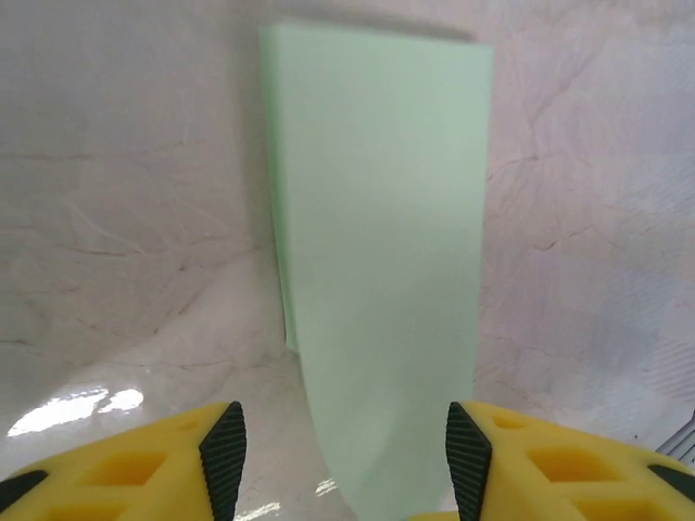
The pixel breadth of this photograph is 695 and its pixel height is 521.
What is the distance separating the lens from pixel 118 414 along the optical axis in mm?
113

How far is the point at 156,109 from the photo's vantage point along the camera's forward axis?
10.4 centimetres

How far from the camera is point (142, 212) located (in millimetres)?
107

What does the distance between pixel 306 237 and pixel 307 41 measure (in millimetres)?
58

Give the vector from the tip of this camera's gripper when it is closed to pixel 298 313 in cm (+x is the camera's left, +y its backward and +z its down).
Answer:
(1.5, -4.8, -1.8)

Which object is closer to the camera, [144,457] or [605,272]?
[144,457]

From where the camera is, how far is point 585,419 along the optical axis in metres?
0.320

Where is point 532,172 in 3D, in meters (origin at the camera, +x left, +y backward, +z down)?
(-0.093, -0.207, -0.044)

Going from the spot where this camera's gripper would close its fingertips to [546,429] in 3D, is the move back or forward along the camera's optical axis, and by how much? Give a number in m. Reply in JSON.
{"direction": "back", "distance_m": 0.019}

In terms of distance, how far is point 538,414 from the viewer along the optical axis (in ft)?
0.879

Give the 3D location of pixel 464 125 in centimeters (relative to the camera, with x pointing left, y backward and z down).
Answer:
(-4.9, -16.8, -5.4)

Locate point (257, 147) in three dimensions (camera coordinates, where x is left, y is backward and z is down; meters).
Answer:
(0.024, -0.121, -0.033)

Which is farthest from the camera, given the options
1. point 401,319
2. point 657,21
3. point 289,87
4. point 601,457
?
point 657,21

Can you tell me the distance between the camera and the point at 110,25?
0.310 ft

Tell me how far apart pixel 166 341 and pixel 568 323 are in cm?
24.4

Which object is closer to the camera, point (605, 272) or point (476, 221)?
point (476, 221)

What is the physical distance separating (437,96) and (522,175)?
0.072 meters

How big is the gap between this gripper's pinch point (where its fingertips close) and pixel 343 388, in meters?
0.068

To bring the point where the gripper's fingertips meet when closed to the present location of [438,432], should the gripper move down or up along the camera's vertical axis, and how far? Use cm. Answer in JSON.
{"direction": "down", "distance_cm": 4.6}

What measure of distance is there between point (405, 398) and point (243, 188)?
0.114 metres

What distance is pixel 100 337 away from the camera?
0.107m

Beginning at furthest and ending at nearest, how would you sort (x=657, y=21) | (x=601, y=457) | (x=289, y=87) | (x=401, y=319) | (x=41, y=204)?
(x=657, y=21) > (x=401, y=319) > (x=289, y=87) > (x=41, y=204) > (x=601, y=457)

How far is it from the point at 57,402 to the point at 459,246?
150mm

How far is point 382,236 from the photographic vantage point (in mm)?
154

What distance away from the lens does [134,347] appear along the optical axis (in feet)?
0.368

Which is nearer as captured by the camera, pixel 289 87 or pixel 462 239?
pixel 289 87
